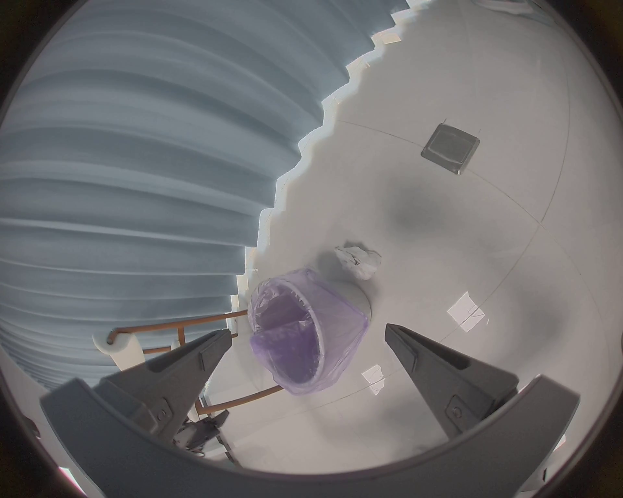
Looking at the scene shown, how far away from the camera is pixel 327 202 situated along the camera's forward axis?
54.9 cm

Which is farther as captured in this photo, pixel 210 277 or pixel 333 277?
pixel 210 277

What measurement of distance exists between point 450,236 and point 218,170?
0.719m

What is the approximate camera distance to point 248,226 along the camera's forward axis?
0.764 m

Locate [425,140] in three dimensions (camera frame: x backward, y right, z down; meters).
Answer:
(-0.331, 0.293, -0.279)

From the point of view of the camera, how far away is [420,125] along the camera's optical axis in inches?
13.22

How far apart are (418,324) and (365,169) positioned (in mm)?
440

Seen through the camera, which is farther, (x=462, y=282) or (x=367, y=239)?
(x=367, y=239)

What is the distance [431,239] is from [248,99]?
625 millimetres

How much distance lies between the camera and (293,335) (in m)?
0.326

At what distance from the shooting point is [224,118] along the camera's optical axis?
374 mm

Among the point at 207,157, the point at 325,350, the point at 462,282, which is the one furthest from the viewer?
the point at 207,157

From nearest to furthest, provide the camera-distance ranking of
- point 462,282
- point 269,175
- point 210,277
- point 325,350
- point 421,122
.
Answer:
1. point 325,350
2. point 462,282
3. point 421,122
4. point 269,175
5. point 210,277

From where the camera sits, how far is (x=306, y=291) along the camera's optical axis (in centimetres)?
28.5

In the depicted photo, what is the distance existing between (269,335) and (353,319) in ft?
0.651

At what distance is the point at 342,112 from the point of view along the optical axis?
513 millimetres

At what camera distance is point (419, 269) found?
1.141ft

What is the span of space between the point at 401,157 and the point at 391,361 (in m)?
0.540

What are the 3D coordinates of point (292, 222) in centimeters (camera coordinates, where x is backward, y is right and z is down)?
(-66.8, -7.3, -10.8)

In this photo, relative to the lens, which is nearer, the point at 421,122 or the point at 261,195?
the point at 421,122

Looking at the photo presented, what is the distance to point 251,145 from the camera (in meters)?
0.500

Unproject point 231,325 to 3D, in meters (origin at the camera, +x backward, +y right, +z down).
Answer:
(-1.080, -0.576, 0.546)

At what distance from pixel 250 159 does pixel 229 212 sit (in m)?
0.251
